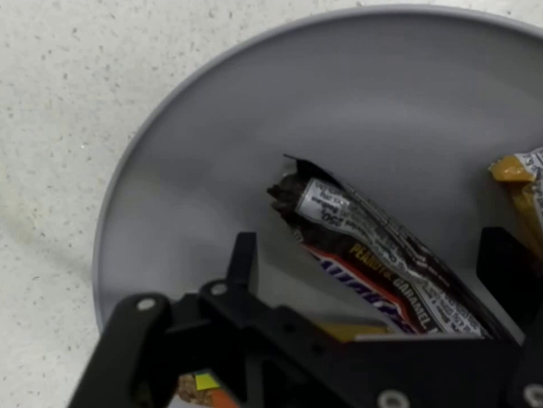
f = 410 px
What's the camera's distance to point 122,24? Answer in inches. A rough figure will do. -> About 7 in
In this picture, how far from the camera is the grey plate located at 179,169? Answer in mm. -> About 185 mm
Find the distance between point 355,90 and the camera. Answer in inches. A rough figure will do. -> About 6 in
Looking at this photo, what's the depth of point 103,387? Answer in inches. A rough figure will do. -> About 3 in
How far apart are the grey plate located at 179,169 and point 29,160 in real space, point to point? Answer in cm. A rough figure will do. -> About 9 cm
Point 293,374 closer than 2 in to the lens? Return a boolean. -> False
